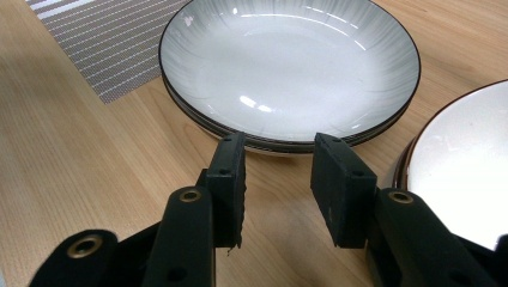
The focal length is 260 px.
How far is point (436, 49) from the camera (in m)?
0.24
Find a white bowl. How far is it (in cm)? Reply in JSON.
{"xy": [284, 69], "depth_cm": 20.9}
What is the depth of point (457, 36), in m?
0.26
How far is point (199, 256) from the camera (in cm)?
5.0
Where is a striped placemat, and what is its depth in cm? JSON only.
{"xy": [107, 32], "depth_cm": 25.0}
